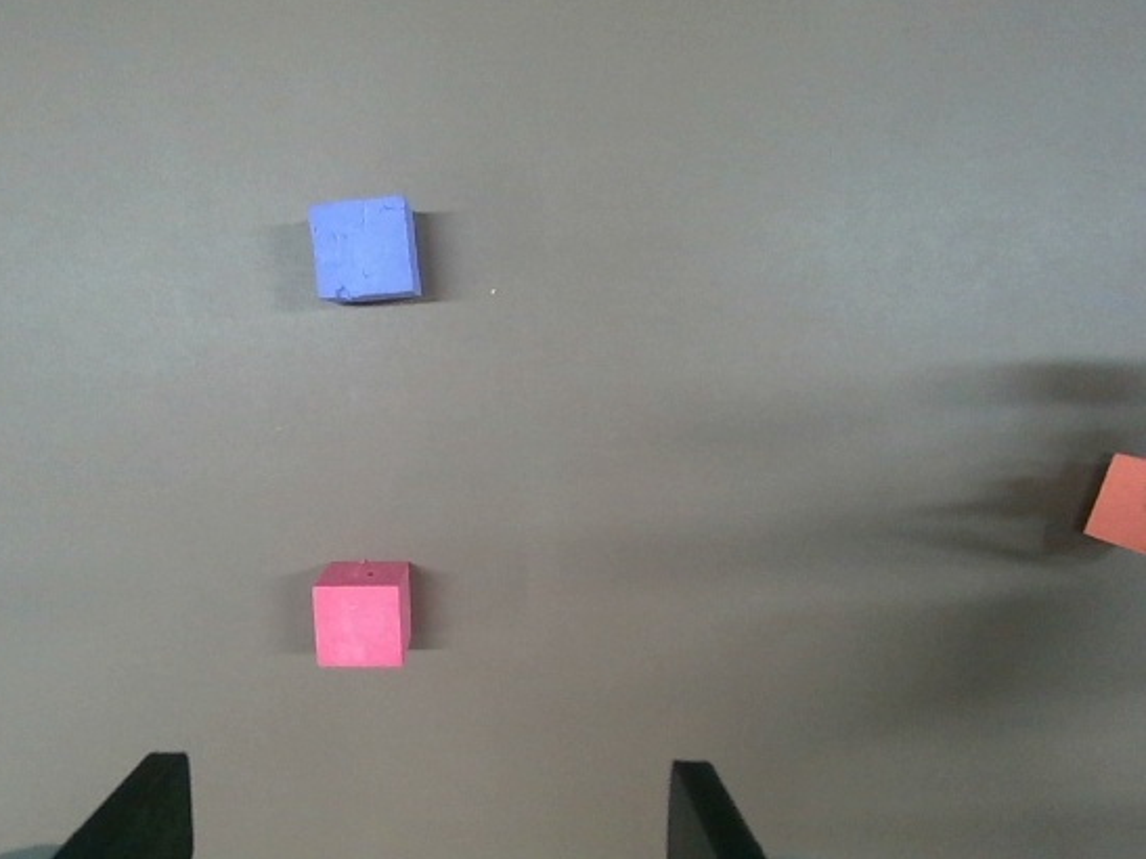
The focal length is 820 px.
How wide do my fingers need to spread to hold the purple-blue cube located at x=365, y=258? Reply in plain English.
Looks like 6.3 cm.

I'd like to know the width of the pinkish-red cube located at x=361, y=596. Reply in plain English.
Close to 6.4 cm.

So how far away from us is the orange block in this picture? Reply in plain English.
About 54.2 cm.

